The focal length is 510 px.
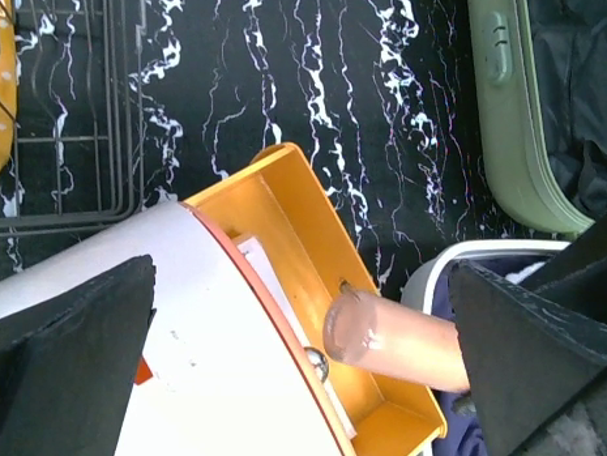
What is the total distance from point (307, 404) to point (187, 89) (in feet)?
1.13

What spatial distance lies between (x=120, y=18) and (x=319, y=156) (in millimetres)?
228

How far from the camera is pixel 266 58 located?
511 mm

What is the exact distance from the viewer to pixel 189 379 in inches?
8.29

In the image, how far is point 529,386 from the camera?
9.7 cm

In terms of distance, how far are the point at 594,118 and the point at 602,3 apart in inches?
6.80

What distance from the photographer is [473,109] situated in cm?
61.6

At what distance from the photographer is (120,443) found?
19.7cm

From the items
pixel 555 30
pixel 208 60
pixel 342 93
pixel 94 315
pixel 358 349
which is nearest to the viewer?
pixel 94 315

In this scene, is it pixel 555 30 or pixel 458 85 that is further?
pixel 555 30

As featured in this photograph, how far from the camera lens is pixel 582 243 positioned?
0.709ft

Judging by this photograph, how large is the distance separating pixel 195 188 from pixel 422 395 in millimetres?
262

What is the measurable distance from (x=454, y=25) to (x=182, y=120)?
369 mm

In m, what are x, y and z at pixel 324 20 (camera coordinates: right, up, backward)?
(0.023, 0.227, -0.543)

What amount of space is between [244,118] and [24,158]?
0.20 metres

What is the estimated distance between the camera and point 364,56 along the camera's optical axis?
0.56 metres

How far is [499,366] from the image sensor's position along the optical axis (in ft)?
0.37

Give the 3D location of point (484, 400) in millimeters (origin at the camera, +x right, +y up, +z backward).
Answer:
(43, -41, -122)

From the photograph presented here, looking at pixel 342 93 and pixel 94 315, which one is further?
pixel 342 93

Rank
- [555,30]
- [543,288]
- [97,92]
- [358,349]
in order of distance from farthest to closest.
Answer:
1. [555,30]
2. [97,92]
3. [543,288]
4. [358,349]

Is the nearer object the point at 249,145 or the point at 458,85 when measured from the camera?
the point at 249,145

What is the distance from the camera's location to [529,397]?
0.10 m

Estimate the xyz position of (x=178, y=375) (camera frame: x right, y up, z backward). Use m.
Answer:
(-0.051, -0.060, -0.210)
